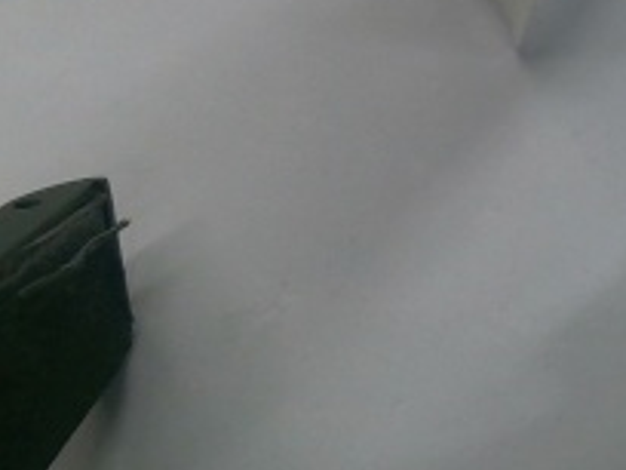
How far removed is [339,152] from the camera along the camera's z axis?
10.8 cm

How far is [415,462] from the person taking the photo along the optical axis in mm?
89

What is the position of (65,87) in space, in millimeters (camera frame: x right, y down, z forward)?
(-41, -25, 117)

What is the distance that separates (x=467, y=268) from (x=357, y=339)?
2.0 cm

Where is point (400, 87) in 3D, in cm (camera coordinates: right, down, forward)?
(1.5, -2.5, 11.2)

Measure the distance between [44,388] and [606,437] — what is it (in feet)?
0.232

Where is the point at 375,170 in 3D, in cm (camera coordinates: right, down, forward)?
(1.0, -1.0, 10.6)

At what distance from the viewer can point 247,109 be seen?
0.113 meters

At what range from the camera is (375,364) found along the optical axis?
9.5cm

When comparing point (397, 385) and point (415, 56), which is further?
point (415, 56)

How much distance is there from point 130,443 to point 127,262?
0.085 feet

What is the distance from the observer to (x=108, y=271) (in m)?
0.086

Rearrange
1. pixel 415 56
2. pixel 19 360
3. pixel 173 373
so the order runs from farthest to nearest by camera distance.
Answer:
pixel 415 56 → pixel 173 373 → pixel 19 360

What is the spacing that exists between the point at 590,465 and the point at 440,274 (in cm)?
3.4

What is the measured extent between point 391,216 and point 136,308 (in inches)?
1.54

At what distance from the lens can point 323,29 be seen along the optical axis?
11.8cm

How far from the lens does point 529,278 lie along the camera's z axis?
9.7 centimetres

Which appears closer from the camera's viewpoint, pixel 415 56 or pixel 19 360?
pixel 19 360

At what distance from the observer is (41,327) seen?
2.92 inches

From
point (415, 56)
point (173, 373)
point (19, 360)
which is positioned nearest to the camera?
point (19, 360)

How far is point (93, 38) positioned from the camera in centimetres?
12.1

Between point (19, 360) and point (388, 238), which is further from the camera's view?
point (388, 238)
